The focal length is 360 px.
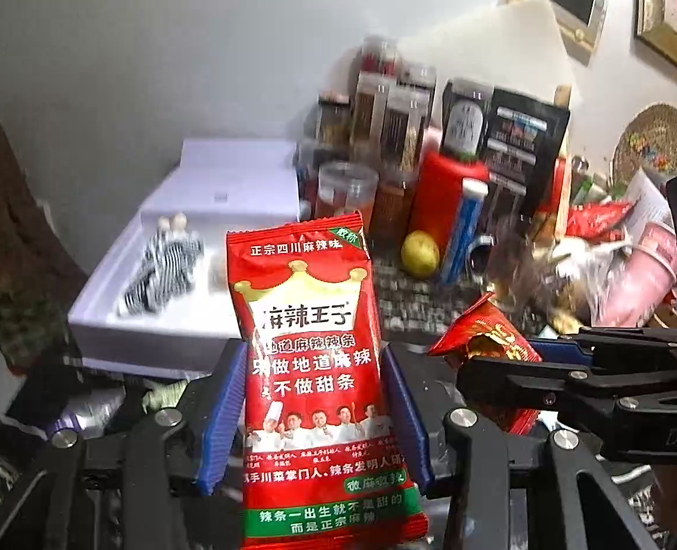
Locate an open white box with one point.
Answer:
(173, 322)

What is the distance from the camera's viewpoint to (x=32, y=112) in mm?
557

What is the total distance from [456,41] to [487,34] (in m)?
0.065

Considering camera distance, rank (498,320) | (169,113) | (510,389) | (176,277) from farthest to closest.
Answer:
(169,113) → (176,277) → (498,320) → (510,389)

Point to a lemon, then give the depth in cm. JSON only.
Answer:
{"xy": [419, 255], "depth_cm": 46.7}

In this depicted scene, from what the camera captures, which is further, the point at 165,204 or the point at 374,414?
the point at 165,204

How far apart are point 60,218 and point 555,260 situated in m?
1.071

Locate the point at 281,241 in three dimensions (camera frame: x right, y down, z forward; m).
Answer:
(-0.023, -0.014, 0.145)

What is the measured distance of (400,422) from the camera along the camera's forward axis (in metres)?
0.094

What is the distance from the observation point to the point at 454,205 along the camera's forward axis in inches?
18.18

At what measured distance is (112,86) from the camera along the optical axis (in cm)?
55.8

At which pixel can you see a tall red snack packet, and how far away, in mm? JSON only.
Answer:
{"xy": [313, 357], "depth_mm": 118}

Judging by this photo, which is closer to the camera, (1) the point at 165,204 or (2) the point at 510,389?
(2) the point at 510,389

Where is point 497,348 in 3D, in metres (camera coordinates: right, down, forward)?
(0.066, 0.031, 0.136)

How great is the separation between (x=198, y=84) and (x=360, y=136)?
338 mm

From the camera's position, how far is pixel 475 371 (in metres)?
0.129

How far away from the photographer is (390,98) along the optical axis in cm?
45.6

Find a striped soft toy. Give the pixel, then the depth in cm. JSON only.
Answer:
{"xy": [164, 269], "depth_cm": 35.2}

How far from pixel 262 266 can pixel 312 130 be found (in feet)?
1.877

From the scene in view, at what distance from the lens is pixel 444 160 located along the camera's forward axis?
460 millimetres

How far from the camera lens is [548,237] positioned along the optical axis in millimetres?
441

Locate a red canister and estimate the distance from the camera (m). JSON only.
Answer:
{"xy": [448, 193], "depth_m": 0.462}
